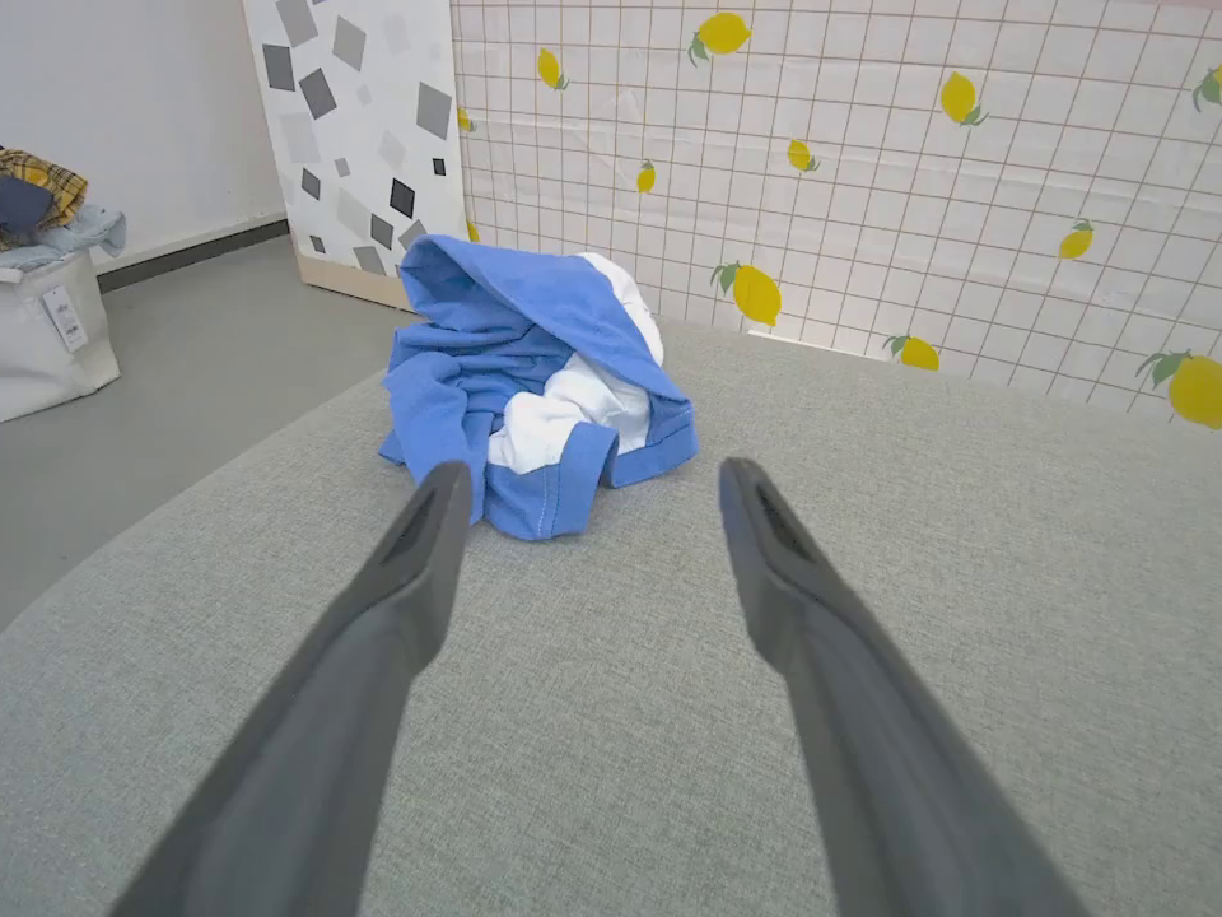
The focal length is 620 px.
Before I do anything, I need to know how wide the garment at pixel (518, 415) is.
0.161 m
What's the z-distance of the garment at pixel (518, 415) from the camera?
0.304 m
